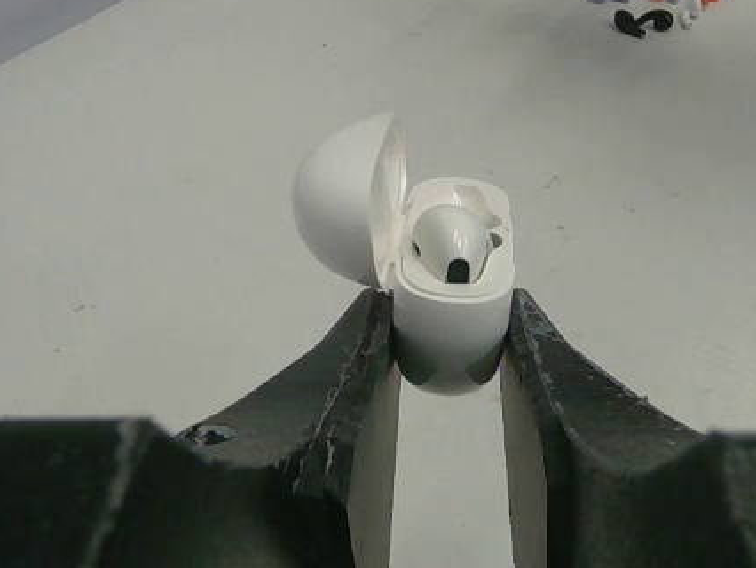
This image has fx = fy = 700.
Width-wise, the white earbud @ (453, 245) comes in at 1.4 centimeters.
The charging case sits 11.6 centimeters from the camera.
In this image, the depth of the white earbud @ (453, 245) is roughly 11.6 centimeters.
